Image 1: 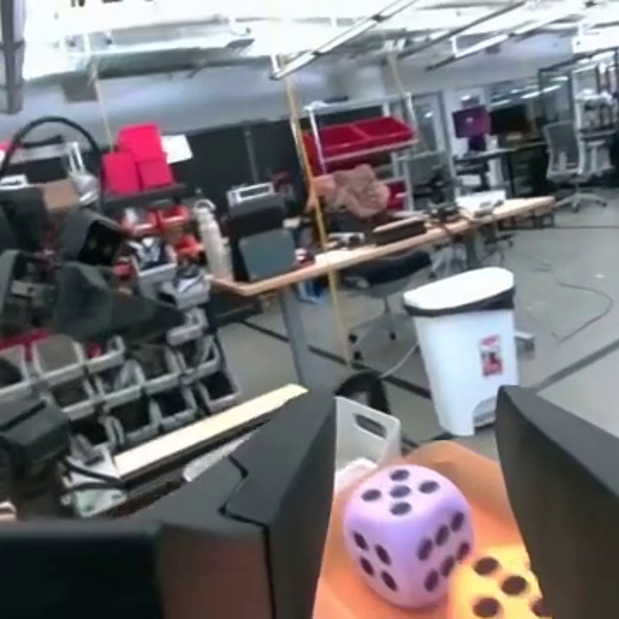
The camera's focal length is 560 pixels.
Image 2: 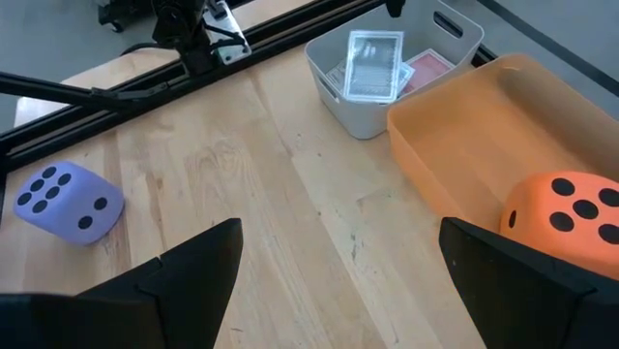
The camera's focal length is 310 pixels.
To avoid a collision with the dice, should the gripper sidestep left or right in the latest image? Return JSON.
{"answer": "right"}
